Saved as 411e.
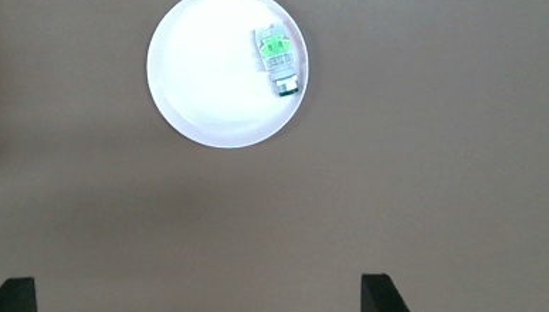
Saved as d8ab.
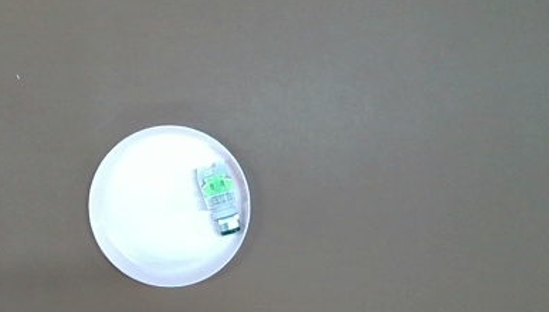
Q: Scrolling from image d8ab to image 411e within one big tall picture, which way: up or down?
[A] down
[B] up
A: A
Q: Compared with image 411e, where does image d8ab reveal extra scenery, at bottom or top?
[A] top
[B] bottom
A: A
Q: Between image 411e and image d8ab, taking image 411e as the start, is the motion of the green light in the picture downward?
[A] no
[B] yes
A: B
